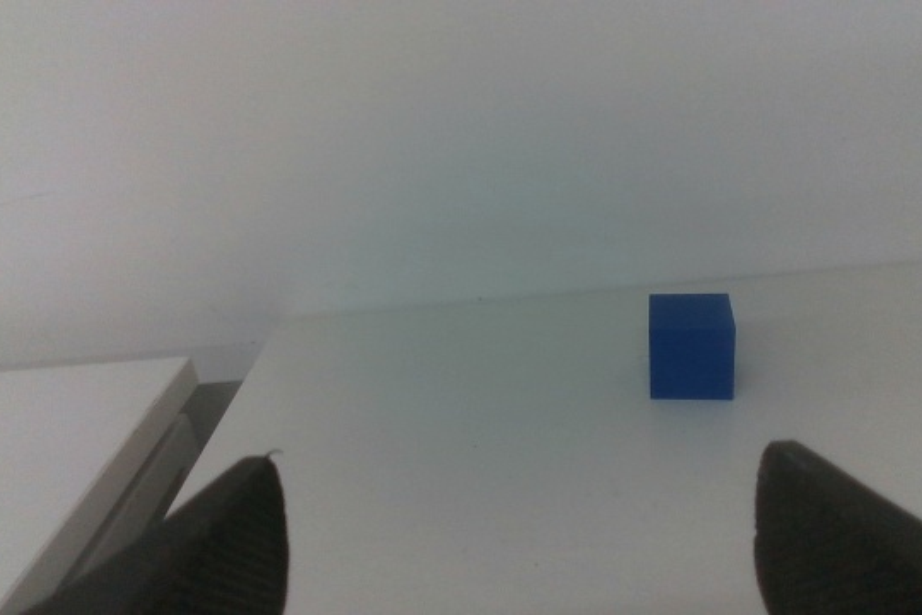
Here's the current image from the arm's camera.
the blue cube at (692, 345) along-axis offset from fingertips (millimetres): 328
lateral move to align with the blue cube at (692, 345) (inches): right by 5
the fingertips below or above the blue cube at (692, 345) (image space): below
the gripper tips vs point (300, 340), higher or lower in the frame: lower
